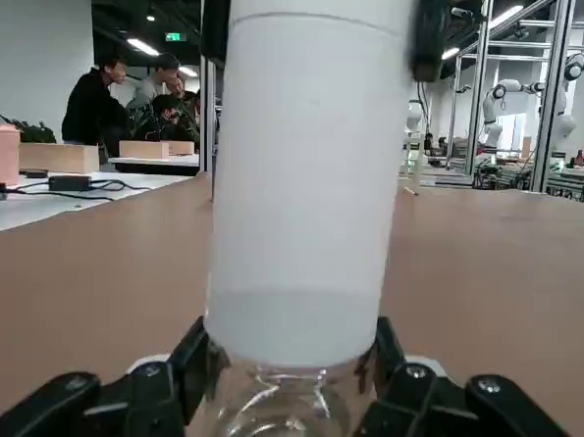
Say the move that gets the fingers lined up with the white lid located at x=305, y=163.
6 mm right, 69 mm up
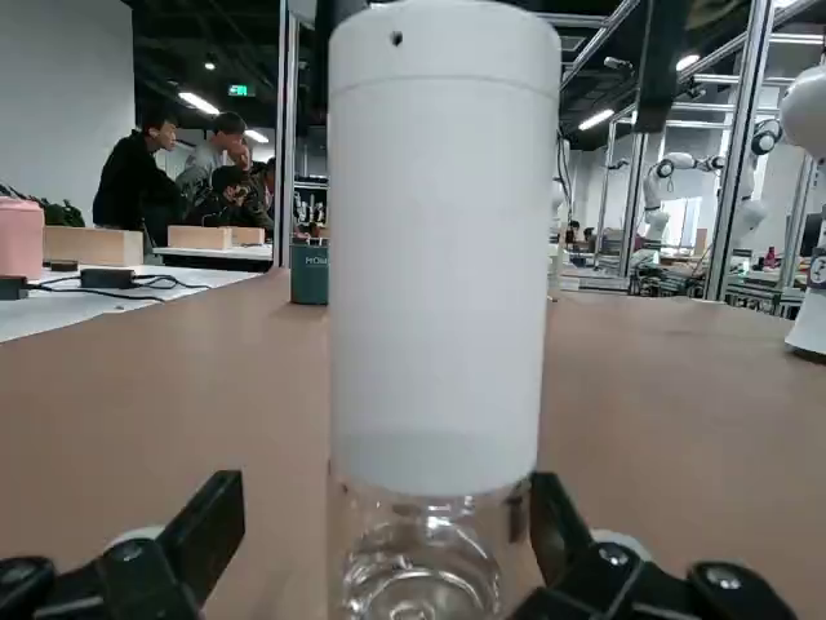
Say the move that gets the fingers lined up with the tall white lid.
14 mm right, 75 mm up
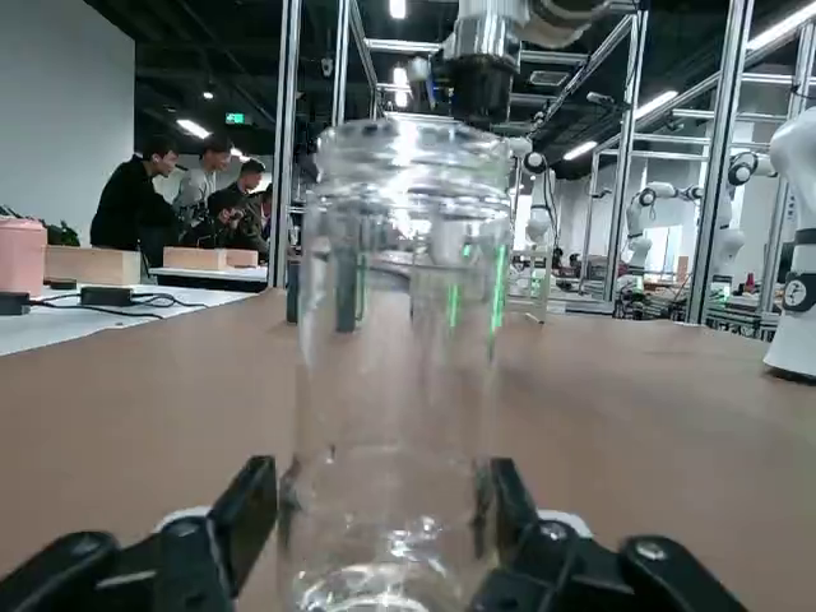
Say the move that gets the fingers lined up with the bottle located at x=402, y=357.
7 mm right, 46 mm up
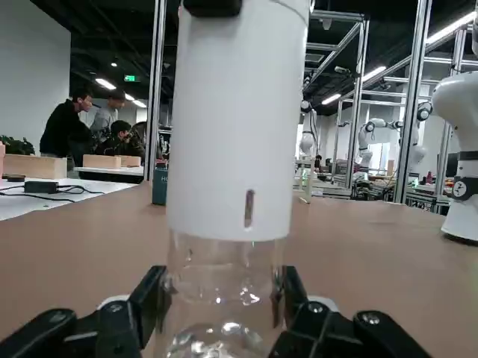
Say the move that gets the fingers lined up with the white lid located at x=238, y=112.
8 mm right, 82 mm up
